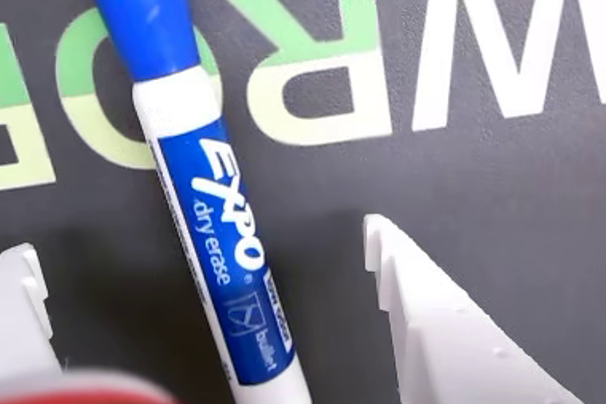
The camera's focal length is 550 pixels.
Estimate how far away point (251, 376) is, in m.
0.132
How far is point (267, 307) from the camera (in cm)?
13.0
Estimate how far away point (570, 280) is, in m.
0.140
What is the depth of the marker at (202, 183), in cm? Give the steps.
Real span ≈ 1.6 cm
Edge pixels: (167, 196), (240, 171)
Apparent span = √((240 - 167)² + (196 - 171)²) = 77 px
Depth = focal length · real span / apparent span = 550 · 1.6 / 77 = 11.4 cm
